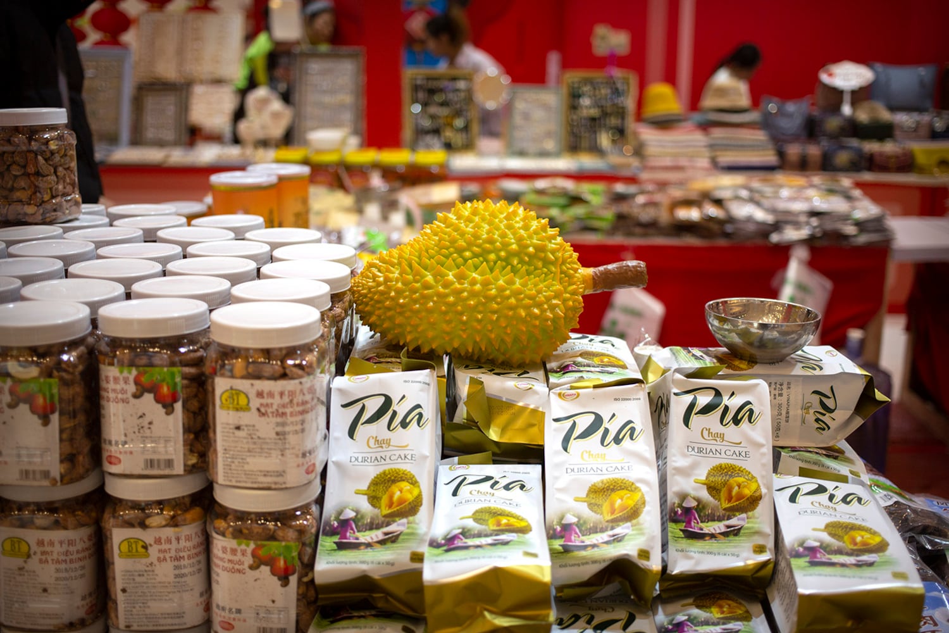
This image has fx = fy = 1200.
Question: The white jar lid located at column 153, row 318 to the stainless steel bowl located at column 761, row 327, how far (cm)?
Answer: 58.3 centimetres

Question: Quick one: the plastic jar located at column 266, row 394 or the stainless steel bowl, which is farther out from the camera?
Answer: The stainless steel bowl

Question: Say the depth of the white jar lid located at column 153, row 318. (in cm)
Answer: 99.3 centimetres

Question: Of the orange canister located at column 245, row 195 and point column 555, row 449, which lies nearer to the camera?
Answer: Point column 555, row 449

Question: Determine whether point column 744, row 392 is positioned at a distance of less than 80 centimetres from the camera. Reply YES or NO.
Answer: NO

